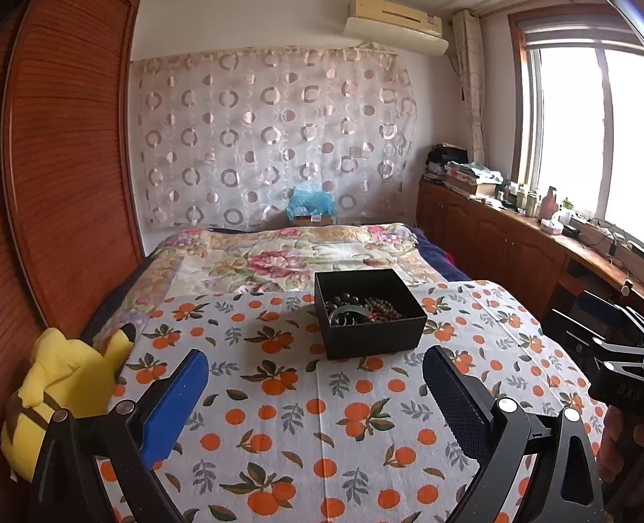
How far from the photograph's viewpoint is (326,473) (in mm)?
187

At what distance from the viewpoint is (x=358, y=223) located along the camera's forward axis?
7.459 feet

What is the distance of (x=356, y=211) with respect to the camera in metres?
2.242

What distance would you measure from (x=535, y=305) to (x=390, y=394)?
138.1cm

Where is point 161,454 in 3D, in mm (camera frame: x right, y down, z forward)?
(-50, 60, 56)

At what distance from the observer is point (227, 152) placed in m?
1.858

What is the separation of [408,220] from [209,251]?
1.775m

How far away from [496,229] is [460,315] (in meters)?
1.345

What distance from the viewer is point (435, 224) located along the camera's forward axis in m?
2.075

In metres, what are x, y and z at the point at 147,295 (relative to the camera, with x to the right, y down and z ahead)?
(-0.613, 0.113, 0.793)

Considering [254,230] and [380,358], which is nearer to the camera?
[380,358]

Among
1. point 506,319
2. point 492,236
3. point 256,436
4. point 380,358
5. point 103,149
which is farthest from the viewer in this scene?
point 492,236

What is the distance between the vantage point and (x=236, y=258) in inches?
48.34

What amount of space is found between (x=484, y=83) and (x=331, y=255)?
1995 millimetres

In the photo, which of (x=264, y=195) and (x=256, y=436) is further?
(x=264, y=195)

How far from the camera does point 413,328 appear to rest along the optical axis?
1.040 ft

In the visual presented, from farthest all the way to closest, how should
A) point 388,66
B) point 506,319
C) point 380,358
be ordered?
point 388,66 → point 506,319 → point 380,358

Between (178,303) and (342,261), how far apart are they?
0.875 metres

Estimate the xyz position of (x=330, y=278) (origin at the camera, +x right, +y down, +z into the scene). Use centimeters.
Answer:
(1.3, 2.6, 40.8)

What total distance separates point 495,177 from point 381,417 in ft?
6.292

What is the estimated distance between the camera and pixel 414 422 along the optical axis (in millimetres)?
236

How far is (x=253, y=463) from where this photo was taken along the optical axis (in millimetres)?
190

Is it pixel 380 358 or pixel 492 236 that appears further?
pixel 492 236
